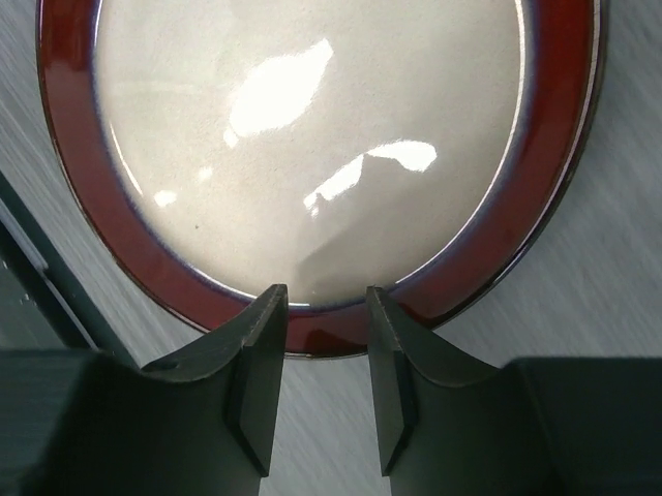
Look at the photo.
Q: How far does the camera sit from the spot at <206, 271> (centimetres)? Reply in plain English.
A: In camera coordinates, the spot at <206, 271> has a depth of 17.9 cm.
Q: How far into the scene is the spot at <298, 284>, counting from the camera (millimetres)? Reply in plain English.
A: The spot at <298, 284> has a depth from the camera of 167 mm.
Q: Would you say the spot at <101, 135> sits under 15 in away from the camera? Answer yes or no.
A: yes
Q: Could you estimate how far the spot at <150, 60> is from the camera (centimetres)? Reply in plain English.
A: From the lens, the spot at <150, 60> is about 16.4 cm away.
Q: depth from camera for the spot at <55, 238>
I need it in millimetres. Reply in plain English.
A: The camera is separated from the spot at <55, 238> by 216 mm.
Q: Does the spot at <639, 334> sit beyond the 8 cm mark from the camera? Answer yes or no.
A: yes
